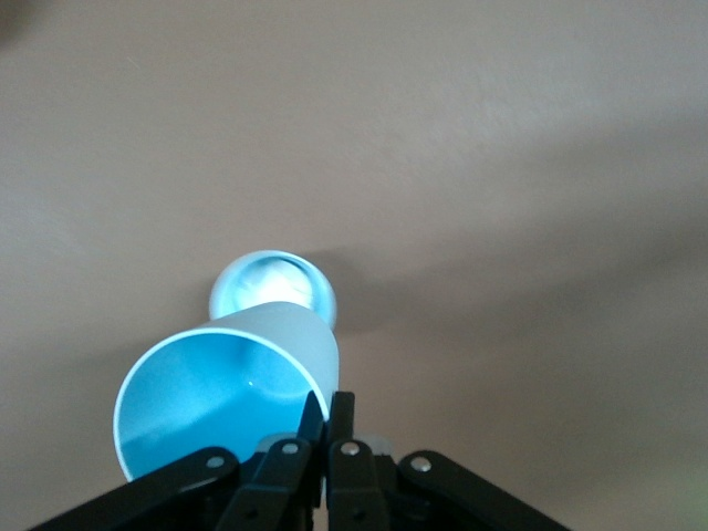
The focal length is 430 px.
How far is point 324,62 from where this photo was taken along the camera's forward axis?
344 millimetres

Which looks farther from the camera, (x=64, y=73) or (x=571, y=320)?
(x=571, y=320)

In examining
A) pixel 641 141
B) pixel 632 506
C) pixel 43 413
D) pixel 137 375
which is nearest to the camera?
pixel 137 375

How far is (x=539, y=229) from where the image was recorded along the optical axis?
38.1cm

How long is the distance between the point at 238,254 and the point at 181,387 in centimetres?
18.7

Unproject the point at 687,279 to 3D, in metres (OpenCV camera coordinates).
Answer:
(0.315, 0.009, 0.405)

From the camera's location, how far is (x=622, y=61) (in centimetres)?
37.8

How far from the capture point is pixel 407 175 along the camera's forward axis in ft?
1.184

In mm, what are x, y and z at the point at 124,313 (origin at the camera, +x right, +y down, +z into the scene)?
(-187, 35, 342)

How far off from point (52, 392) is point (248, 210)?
21.3cm

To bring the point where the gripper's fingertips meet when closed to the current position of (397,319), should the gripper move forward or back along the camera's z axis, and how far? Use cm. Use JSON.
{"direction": "forward", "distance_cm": 20.7}

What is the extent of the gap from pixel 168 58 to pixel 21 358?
10.33 inches

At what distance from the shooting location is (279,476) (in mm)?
107

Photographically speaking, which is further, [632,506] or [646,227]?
[632,506]

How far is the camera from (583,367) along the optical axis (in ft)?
1.312

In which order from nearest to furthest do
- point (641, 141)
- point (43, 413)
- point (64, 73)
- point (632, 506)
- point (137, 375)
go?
point (137, 375) → point (64, 73) → point (43, 413) → point (641, 141) → point (632, 506)

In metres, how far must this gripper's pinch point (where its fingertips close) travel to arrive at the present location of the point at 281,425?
0.046

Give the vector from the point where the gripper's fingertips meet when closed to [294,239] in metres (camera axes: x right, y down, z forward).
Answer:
(-0.042, -0.088, 0.192)

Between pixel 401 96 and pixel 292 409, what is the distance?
0.265 meters

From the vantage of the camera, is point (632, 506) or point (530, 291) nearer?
point (530, 291)

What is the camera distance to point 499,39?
361 mm

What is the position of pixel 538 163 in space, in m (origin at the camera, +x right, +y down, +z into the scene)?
(0.159, -0.094, 0.376)

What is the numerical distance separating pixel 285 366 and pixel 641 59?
16.09 inches

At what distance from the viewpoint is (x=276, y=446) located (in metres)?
0.121

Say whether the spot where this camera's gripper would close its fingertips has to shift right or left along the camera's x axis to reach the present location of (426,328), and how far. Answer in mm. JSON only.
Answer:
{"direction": "right", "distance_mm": 71}

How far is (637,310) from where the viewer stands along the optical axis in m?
0.401

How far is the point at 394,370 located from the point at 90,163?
0.297 meters
